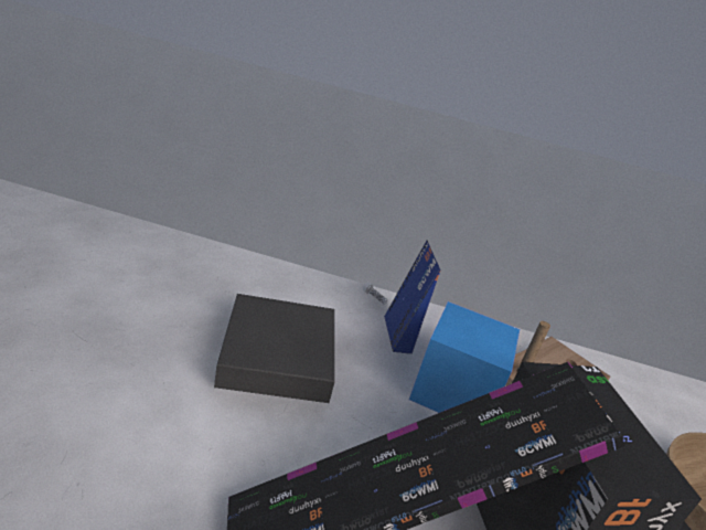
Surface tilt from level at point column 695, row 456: 58 deg
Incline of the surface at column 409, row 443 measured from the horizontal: 34 deg
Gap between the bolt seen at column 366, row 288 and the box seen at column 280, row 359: 6.5 centimeters
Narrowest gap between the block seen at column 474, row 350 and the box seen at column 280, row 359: 5.8 centimeters
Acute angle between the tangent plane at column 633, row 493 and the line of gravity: 89 deg
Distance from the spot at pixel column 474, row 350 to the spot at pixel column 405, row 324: 7.7 centimeters
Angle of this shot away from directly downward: 61 deg
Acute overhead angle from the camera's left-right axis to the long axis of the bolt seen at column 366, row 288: 49 deg
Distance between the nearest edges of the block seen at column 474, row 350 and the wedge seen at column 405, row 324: 1.2 centimeters
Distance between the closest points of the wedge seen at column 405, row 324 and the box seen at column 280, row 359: 5.0 centimeters
